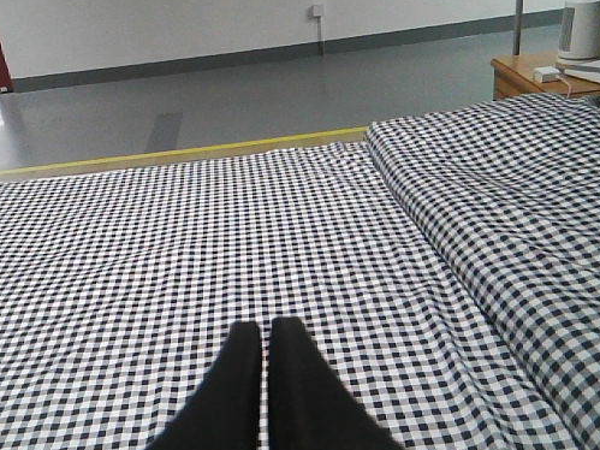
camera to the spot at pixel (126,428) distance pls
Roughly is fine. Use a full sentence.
The distance from the camera to the spot at pixel (126,428) is 70cm.
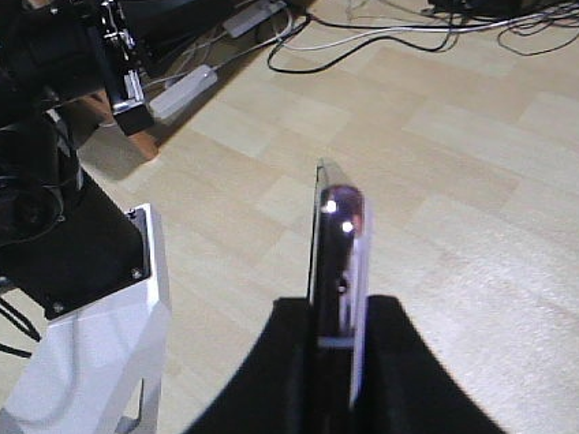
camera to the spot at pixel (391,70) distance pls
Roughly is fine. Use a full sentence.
The distance from the camera to the spot at pixel (391,70) is 180cm.
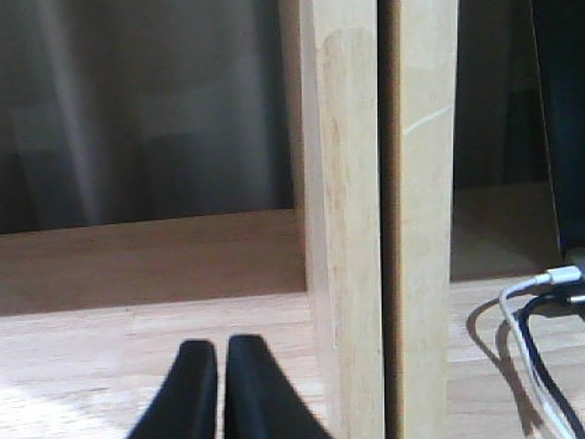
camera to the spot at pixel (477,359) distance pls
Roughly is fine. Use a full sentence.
The distance from the camera to the spot at pixel (477,359) is 38cm.
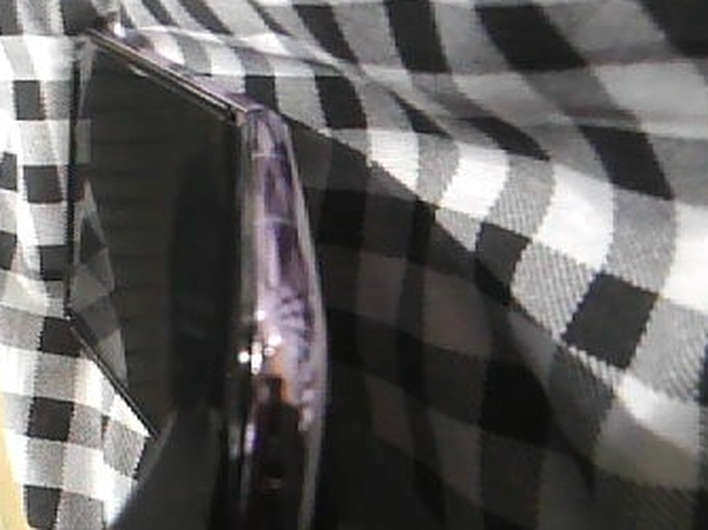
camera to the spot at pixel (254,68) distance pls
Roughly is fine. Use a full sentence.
The distance from the camera to the spot at pixel (254,68) is 16cm.
